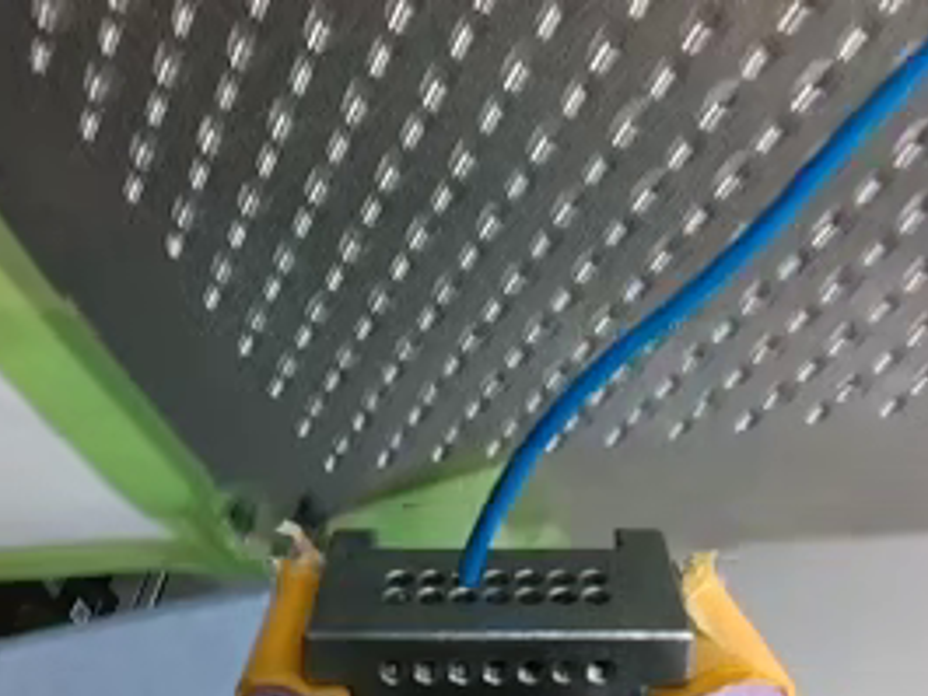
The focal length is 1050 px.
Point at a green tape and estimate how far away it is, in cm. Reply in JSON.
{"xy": [50, 316], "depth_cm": 32.6}
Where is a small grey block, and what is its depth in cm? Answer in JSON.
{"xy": [502, 606], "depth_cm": 11.9}
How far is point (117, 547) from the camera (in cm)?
43.4
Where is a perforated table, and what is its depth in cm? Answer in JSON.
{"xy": [309, 211], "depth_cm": 28.0}
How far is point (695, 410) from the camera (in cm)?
32.1
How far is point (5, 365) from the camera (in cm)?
34.8
